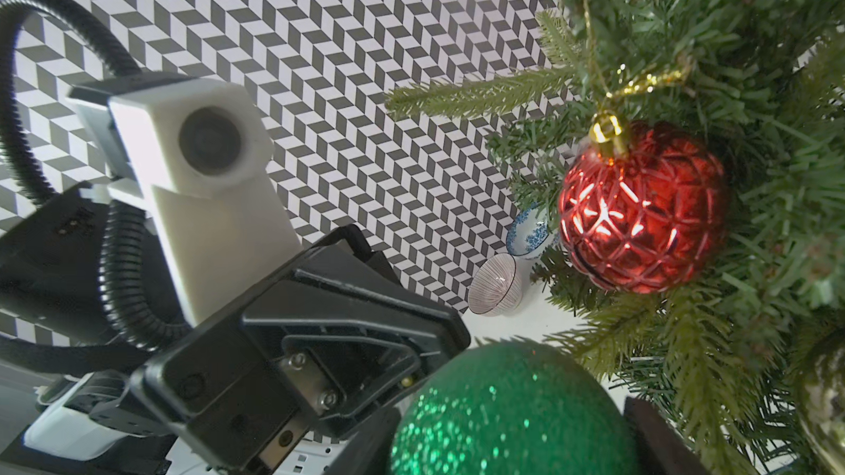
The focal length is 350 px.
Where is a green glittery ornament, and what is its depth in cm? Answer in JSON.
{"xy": [514, 443], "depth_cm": 6.4}
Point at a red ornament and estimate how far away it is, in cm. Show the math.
Pixel: (640, 202)
Edge pixels: (634, 291), (650, 127)
Size in pixels = sqrt((650 - 634)^2 + (291 - 127)^2) = 165 px
Real size ≈ 5.1 cm
Distance = focal length * real size / size in pixels = 350 * 5.1 / 165 = 10.8 cm
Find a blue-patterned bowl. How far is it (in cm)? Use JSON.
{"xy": [528, 235], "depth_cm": 68.8}
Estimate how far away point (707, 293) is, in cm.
12.6
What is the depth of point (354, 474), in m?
0.070
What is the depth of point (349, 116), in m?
0.607
